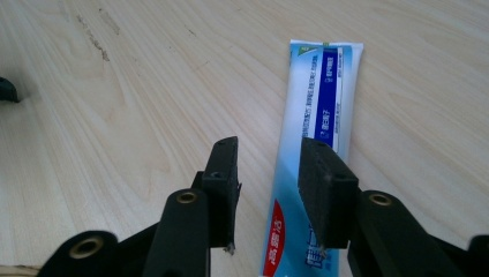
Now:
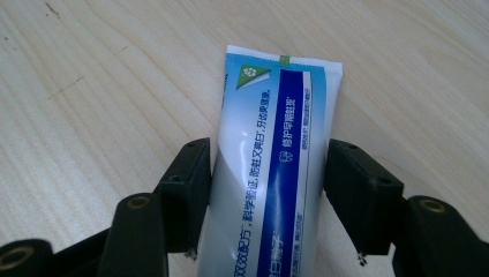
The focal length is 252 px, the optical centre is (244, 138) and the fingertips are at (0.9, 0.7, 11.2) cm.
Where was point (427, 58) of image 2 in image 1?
[425, 39]
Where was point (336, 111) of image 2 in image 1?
[360, 70]
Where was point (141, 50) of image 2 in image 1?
[240, 47]
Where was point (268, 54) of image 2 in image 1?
[315, 42]
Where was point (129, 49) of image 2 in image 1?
[233, 47]
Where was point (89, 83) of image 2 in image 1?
[212, 64]
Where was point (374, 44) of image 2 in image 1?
[386, 34]
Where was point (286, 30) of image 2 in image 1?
[326, 31]
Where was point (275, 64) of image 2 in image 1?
[320, 46]
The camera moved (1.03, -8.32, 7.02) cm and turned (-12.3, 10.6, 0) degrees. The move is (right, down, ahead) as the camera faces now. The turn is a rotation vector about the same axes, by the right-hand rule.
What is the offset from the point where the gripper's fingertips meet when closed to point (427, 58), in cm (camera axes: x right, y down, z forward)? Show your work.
Same point in image 1: (425, 39)
Lens distortion: small
With the camera's turn undone = (425, 39) rotated by (12.3, -10.6, 0) degrees = (377, -14)
Disparity in y = -14 - 58 = -72 px
Pixels from centre = -14 - 138 = -152 px
Depth = (focal length · move down - pixels from centre · move ahead) / disparity = (252 · (-8.32) - (-152) · 7.02) / (-72) = (-2096.64 - (-1067.04)) / (-72) = -1029.6 / (-72) = 14.3 cm
Right of the camera = (x - centre x) · depth / focal length = (427 - 244) · 14.3 / 252 = 10.4 cm
Down from the camera = (y - centre y) · depth / focal length = (58 - 138) · 14.3 / 252 = -4.5 cm
From the fingertips = (right, down, depth) - fingertips = (10.4, -4.5, 14.3) - (0.9, 0.7, 11.2) = (9.5, -5.2, 3.1) cm
Is that point where the fingertips would close? no
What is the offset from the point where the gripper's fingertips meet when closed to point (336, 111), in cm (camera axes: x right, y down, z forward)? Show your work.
Same point in image 1: (360, 70)
Lens distortion: small
With the camera's turn undone = (360, 70) rotated by (12.3, -10.6, 0) degrees = (314, 14)
Disparity in y = 14 - 111 = -97 px
Pixels from centre = 14 - 138 = -124 px
Depth = (focal length · move down - pixels from centre · move ahead) / disparity = (252 · (-8.32) - (-124) · 7.02) / (-97) = (-2096.64 - (-870.48)) / (-97) = -1226.16 / (-97) = 12.6 cm
Right of the camera = (x - centre x) · depth / focal length = (336 - 244) · 12.6 / 252 = 4.6 cm
Down from the camera = (y - centre y) · depth / focal length = (111 - 138) · 12.6 / 252 = -1.3 cm
From the fingertips = (right, down, depth) - fingertips = (4.6, -1.3, 12.6) - (0.9, 0.7, 11.2) = (3.7, -2.0, 1.4) cm
Is that point where the fingertips would close? no
